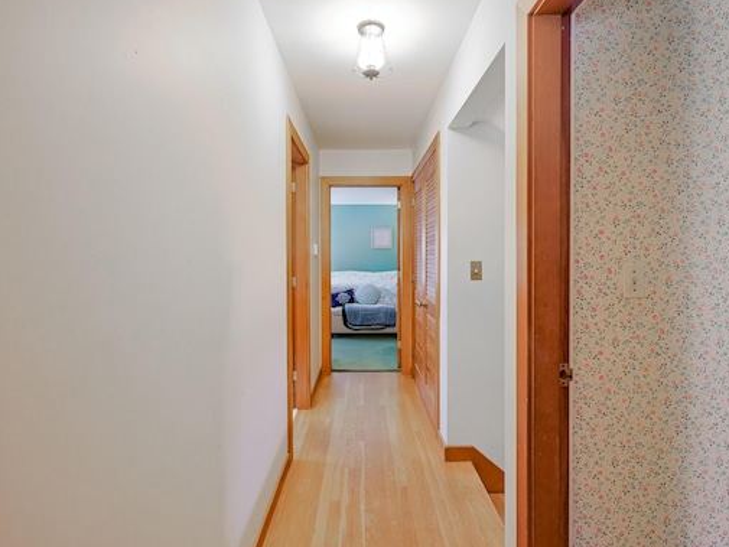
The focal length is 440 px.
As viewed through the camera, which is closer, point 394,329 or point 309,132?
point 309,132

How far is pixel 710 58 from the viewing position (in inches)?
49.8

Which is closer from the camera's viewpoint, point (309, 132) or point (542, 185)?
point (542, 185)

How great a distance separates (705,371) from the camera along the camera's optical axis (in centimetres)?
130

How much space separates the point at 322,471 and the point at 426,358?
1.24 m

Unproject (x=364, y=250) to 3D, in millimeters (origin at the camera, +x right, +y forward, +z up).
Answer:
(16, 8870, 465)

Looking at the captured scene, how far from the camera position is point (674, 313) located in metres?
1.32

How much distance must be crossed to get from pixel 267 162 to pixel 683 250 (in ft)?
5.72

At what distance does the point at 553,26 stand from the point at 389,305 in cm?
547

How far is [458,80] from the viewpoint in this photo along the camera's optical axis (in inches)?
91.5

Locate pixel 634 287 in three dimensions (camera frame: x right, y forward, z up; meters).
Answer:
(0.83, 1.32, -0.04)

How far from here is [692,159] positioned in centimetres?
129

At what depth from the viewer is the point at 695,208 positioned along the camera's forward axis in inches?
50.8

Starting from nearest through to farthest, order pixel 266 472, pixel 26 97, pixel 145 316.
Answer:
pixel 26 97
pixel 145 316
pixel 266 472

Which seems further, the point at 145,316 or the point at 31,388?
the point at 145,316

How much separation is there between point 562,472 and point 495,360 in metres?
1.36

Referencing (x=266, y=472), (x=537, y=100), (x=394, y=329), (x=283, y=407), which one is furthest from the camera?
(x=394, y=329)

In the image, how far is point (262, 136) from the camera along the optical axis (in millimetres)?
2042

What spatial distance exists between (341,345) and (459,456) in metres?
3.38

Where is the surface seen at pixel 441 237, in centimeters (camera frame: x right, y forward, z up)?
(50, 285, 23)

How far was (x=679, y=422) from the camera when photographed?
52.4 inches

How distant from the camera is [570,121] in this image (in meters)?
1.29

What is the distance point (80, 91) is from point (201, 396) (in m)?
0.82
